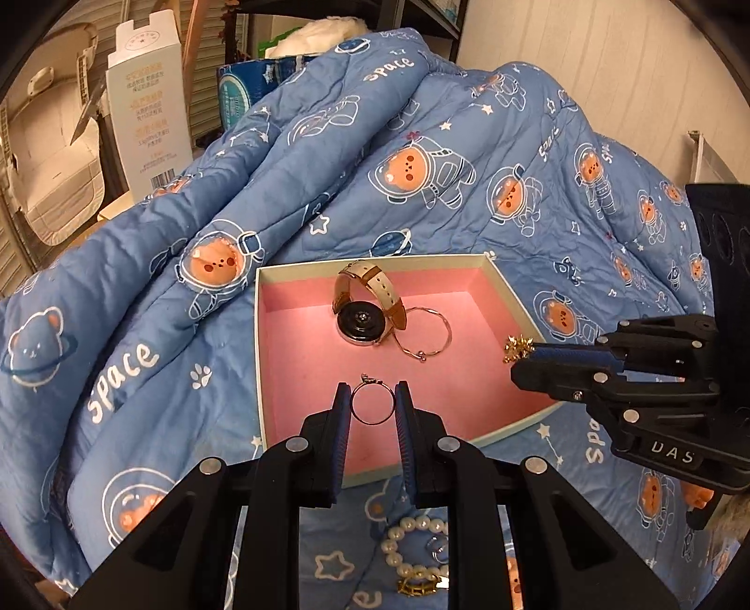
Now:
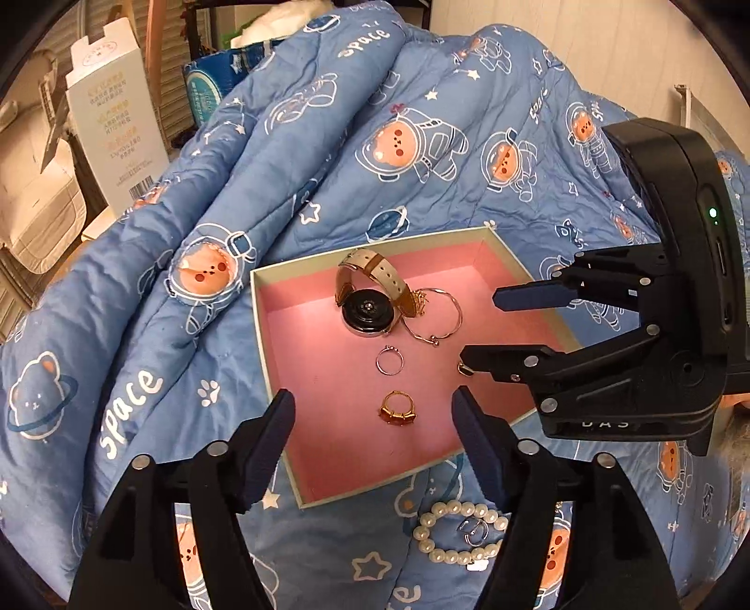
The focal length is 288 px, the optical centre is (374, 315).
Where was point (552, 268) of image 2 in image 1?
[546, 301]
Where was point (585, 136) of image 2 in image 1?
[592, 177]
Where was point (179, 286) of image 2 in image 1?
[188, 273]
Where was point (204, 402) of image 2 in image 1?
[195, 385]
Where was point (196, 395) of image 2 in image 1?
[188, 377]
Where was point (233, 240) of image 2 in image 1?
[244, 239]
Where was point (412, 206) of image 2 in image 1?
[416, 230]
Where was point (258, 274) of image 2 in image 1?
[263, 272]
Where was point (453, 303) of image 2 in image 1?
[444, 324]
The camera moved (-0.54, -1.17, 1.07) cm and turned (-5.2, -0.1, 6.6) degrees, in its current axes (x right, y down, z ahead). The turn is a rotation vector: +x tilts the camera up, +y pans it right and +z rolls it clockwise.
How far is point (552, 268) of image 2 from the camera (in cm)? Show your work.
In image 1: (546, 301)
Lens distortion: too large to triangulate
Depth by eye ≈ 27.3 cm
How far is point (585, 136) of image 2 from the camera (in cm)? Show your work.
In image 1: (592, 177)
Lens distortion: too large to triangulate
Depth by eye ≈ 28.5 cm
